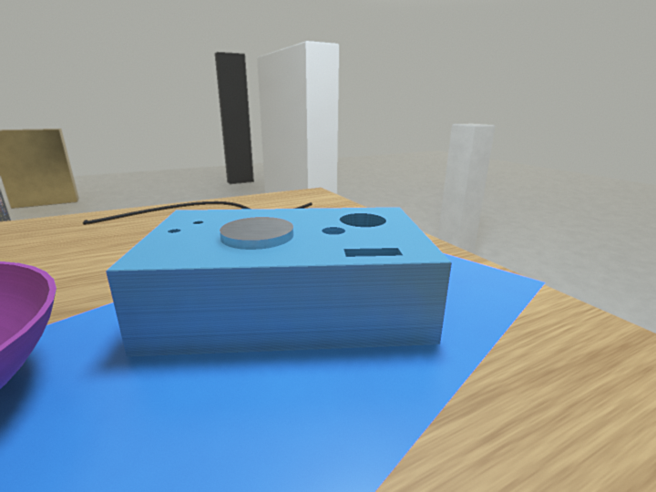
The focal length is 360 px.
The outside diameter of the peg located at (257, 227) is 4.8 centimetres.
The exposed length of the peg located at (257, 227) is 0.6 centimetres.
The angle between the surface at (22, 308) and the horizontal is 51 deg.
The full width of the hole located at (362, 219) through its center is 3.6 centimetres.
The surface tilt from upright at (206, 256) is 90 deg.
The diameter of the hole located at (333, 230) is 1.7 centimetres.
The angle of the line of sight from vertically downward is 68 deg.
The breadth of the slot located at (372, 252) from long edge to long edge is 1.3 centimetres.
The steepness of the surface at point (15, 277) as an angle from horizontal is 69 deg.
